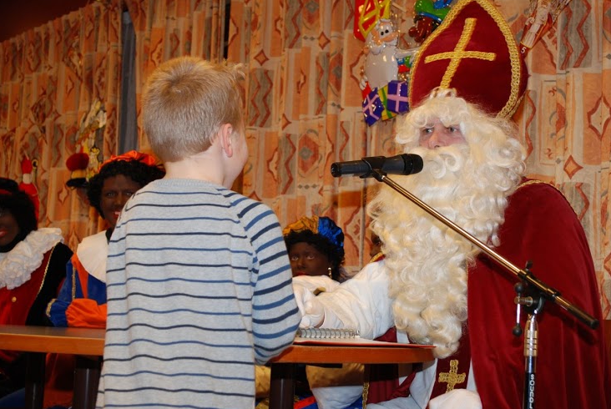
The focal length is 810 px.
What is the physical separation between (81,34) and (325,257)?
165 inches

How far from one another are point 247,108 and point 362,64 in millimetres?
1123

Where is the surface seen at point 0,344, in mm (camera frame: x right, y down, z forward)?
(-761, 349, 2033)

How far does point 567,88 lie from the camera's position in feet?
12.8

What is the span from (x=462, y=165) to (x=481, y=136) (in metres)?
0.14

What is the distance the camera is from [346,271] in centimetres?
471

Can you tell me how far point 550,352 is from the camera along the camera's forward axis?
234cm

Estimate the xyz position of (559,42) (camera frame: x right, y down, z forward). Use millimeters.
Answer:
(1262, -806, 3964)

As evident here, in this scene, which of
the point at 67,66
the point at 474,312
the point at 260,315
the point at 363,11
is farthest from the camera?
the point at 67,66

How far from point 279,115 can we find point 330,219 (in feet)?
4.22

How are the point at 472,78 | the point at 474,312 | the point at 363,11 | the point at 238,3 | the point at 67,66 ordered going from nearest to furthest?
the point at 474,312
the point at 472,78
the point at 363,11
the point at 238,3
the point at 67,66

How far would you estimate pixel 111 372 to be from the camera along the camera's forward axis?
1772 millimetres

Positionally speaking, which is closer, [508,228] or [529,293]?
[529,293]

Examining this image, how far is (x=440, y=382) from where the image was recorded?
2597 mm

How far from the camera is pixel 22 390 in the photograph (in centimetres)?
416

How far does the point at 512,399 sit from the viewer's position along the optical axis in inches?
91.9

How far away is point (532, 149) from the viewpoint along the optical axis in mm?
3994

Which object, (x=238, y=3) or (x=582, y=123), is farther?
(x=238, y=3)

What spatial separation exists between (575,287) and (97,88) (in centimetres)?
564

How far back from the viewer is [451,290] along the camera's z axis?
2.69m

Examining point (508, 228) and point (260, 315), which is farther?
point (508, 228)

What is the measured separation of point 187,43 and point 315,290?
387cm

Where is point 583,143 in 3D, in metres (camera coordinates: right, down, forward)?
(1.33, -0.29, 3.83)
